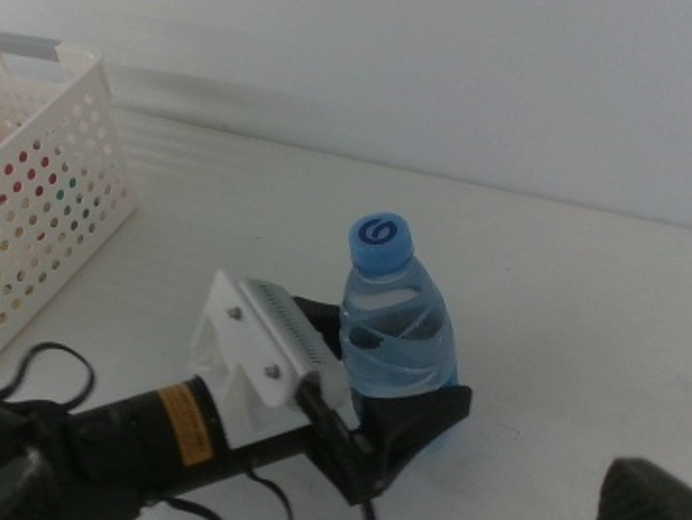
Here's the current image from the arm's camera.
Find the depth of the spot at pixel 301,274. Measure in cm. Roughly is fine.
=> Roughly 67 cm.
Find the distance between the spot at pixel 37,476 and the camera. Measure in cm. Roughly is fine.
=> Roughly 11 cm.
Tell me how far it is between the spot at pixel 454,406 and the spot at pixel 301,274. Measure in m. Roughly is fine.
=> Roughly 0.22 m.
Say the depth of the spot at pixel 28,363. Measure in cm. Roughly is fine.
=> Roughly 63 cm.
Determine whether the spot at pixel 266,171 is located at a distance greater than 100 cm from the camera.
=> Nope.
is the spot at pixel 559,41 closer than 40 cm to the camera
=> Nope.
